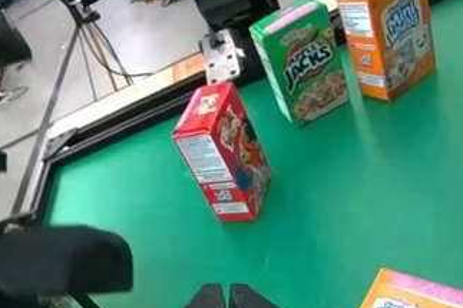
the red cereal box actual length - 13 centimeters
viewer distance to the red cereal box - 41 centimeters
